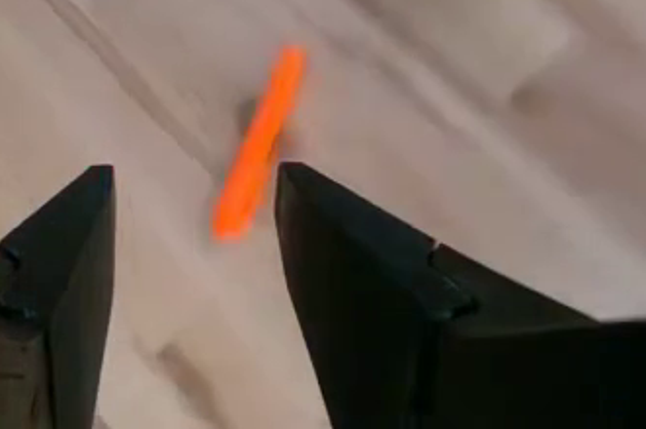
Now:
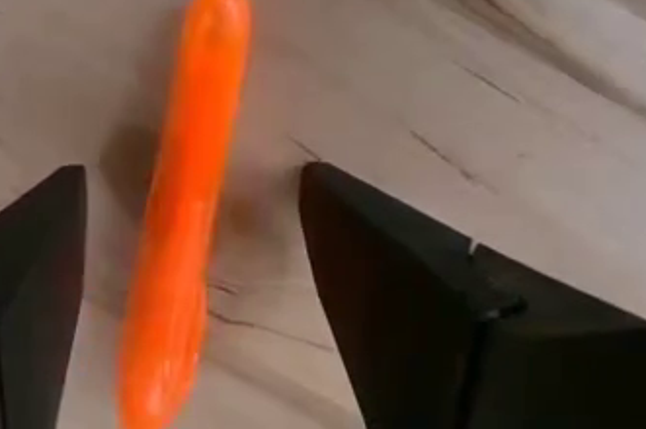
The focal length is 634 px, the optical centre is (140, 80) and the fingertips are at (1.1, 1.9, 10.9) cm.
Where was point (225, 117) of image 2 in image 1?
[287, 97]
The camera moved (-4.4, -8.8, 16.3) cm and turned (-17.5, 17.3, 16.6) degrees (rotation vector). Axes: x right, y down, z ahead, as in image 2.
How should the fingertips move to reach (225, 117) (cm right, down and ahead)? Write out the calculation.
In image 1: (287, 97)
Lens distortion: small
Without the rotation = (287, 97) rotated by (17.5, -17.3, -16.6) degrees = (66, -115)
Shift in y = -115 - 117 = -232 px
Pixels from centre = -115 - 80 = -195 px
Depth = (focal length * move down - pixels from centre * move ahead) / shift = (634 * (-8.8) - (-195) * 16.3) / (-232) = (-5579.2 - (-3178.5)) / (-232) = -2400.7 / (-232) = 10.3 cm
Right of the camera = (x - centre x) * depth / focal length = (225 - 140) * 10.3 / 634 = 1.4 cm
Down from the camera = (y - centre y) * depth / focal length = (117 - 80) * 10.3 / 634 = 0.6 cm
Offset = (right, down, depth) - fingertips = (1.4, 0.6, 10.3) - (1.1, 1.9, 10.9) = (0.3, -1.3, -0.6) cm
Would the fingertips close on that exact spot? maybe
